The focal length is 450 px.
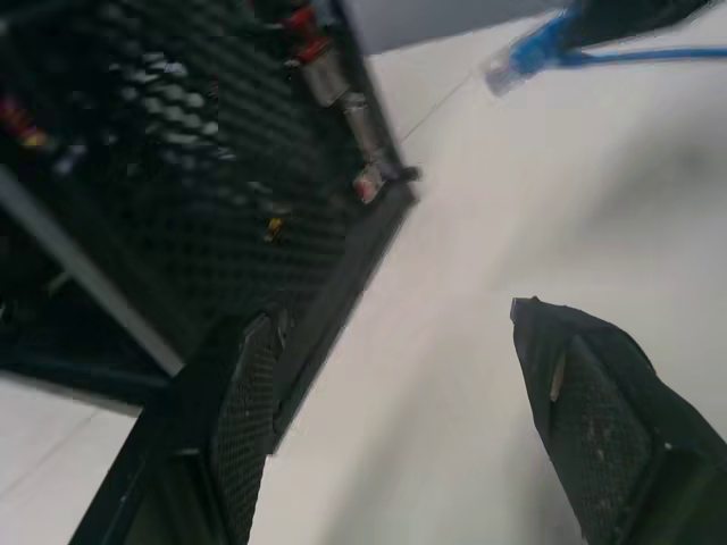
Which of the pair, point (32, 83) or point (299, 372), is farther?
point (299, 372)

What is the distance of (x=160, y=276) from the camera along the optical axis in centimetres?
14.3

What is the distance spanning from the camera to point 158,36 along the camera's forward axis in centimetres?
14.3

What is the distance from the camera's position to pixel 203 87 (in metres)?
0.159

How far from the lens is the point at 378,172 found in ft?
0.852

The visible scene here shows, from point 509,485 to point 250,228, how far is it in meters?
0.131

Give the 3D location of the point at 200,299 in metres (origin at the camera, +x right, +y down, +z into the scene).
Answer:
(-0.057, 0.008, 0.156)

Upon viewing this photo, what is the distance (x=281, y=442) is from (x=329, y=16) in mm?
201

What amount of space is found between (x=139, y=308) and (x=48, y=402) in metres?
0.211

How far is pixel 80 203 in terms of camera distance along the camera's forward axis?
122 millimetres

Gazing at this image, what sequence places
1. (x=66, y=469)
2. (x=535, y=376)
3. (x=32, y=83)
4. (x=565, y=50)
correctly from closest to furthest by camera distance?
(x=535, y=376)
(x=32, y=83)
(x=565, y=50)
(x=66, y=469)

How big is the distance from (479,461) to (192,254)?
121 mm

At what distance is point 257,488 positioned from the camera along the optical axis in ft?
0.264

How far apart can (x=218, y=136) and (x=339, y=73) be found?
0.090 metres

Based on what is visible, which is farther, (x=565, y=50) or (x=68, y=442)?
(x=68, y=442)

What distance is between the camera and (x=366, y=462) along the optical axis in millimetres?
168

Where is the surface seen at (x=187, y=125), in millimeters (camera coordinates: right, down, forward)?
(-61, -52, 154)

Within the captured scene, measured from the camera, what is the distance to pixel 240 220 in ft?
0.574

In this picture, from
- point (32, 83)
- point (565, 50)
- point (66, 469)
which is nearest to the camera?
point (32, 83)

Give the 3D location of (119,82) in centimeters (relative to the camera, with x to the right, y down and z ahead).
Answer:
(-7.2, -5.8, 13.2)

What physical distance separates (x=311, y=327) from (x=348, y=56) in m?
0.141

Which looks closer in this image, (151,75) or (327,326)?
(151,75)

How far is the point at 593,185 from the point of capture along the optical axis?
245mm
